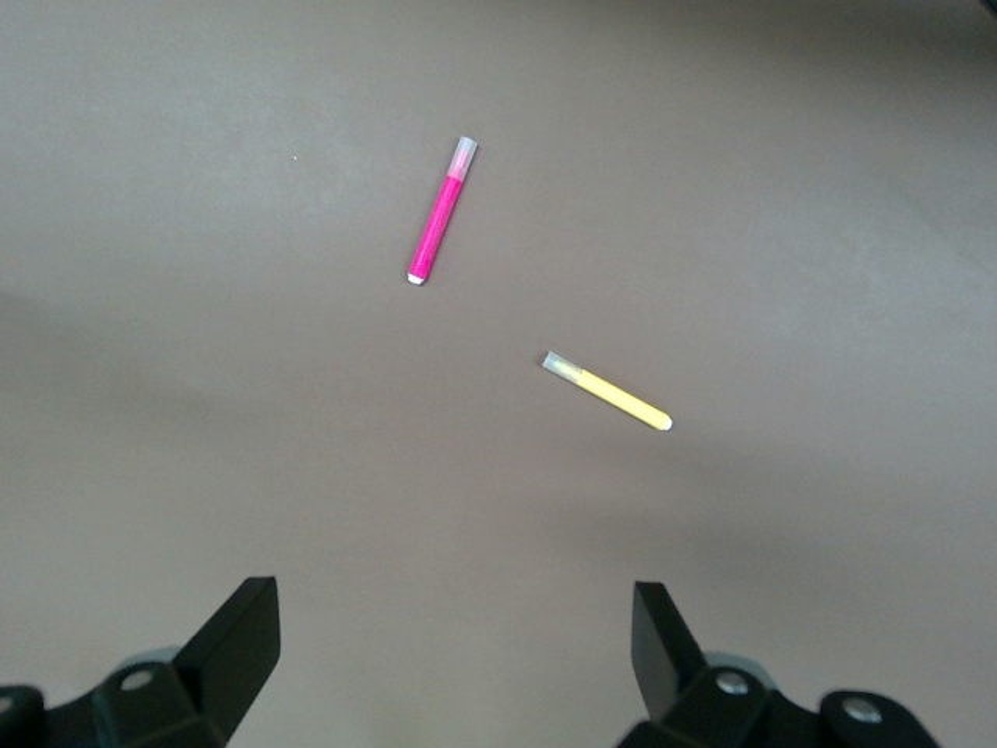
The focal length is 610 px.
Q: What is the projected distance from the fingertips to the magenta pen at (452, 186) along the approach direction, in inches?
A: About 15.5 inches.
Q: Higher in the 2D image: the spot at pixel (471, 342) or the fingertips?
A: The spot at pixel (471, 342).
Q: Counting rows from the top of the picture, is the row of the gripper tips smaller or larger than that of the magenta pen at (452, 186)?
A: Larger.
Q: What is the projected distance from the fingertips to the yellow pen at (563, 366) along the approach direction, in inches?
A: About 15.8 inches.
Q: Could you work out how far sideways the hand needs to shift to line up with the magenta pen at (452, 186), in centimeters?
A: Left 3.0 centimeters.
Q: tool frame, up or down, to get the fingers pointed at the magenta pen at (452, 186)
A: Up.
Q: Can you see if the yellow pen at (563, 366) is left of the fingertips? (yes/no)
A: No.
